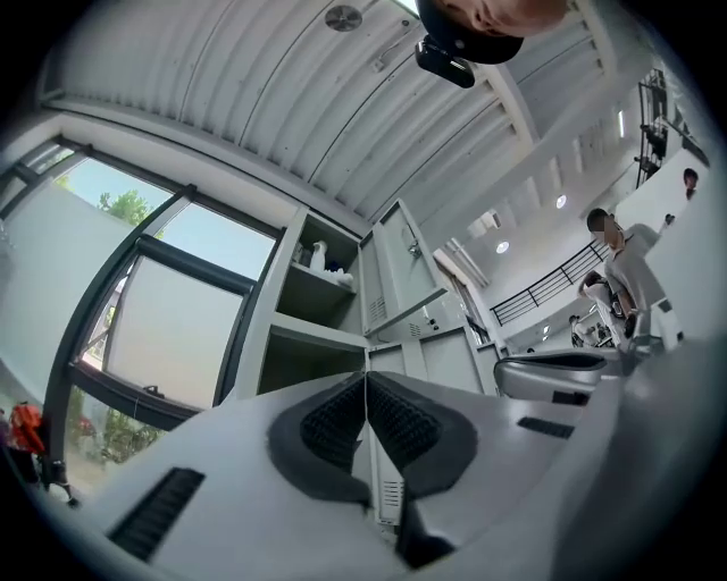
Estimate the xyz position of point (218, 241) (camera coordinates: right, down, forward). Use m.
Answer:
(-1.087, -0.369, 1.044)

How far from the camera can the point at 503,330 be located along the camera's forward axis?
4.69 meters

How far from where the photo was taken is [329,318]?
70.5 centimetres

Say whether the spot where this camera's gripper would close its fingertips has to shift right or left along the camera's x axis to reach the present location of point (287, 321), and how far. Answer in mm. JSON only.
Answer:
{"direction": "left", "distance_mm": 163}

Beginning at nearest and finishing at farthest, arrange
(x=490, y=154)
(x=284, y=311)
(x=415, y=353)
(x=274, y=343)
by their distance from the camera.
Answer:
(x=415, y=353), (x=274, y=343), (x=284, y=311), (x=490, y=154)

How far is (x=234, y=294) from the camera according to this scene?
0.96 m

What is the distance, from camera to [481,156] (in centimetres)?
117.7

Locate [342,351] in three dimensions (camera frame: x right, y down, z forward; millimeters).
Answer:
(-63, 188, 505)

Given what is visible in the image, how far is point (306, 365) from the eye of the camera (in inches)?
25.57

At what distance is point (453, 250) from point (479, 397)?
550.3 centimetres

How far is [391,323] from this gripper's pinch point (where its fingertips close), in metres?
0.29

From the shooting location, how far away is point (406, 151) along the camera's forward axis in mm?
1206

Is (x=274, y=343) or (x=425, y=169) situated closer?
(x=274, y=343)

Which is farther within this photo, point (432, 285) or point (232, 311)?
point (232, 311)

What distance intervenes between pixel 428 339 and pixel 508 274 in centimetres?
666.5

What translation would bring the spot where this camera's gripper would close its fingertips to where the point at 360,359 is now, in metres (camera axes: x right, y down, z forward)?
(-0.014, 0.137, 0.340)

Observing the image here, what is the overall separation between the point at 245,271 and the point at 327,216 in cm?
84.5

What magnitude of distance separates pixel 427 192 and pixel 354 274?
1.40 m

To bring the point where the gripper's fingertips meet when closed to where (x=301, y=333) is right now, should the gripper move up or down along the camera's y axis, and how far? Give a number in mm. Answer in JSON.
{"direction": "down", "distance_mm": 38}

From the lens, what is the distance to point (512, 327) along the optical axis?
449.9cm

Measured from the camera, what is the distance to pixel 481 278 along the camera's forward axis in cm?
555.0

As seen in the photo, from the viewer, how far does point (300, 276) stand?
523mm

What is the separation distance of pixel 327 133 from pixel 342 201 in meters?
0.63

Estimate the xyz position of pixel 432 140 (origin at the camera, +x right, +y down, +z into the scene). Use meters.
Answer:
(0.584, -1.269, 1.116)

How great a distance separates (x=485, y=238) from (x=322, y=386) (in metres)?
6.34

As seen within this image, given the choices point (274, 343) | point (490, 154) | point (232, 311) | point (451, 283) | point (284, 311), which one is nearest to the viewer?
point (274, 343)

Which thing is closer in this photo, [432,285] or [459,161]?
[432,285]
